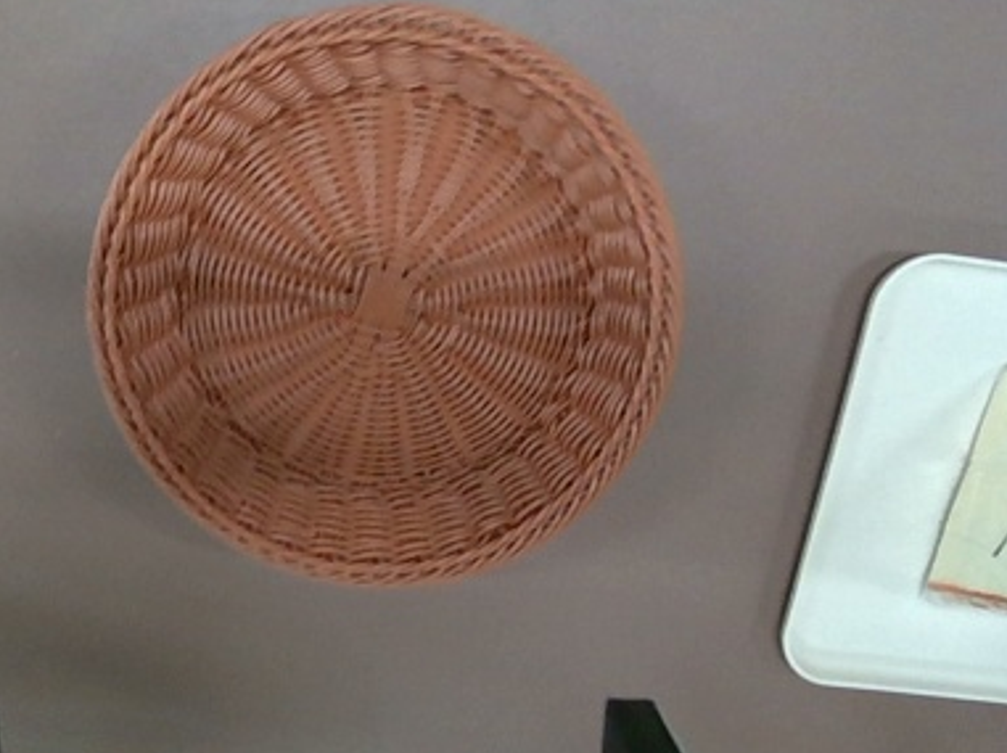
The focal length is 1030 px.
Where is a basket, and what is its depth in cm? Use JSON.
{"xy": [387, 273], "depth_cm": 54.5}
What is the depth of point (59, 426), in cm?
58.1
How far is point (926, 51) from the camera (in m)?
0.53
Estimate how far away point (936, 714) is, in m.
0.64
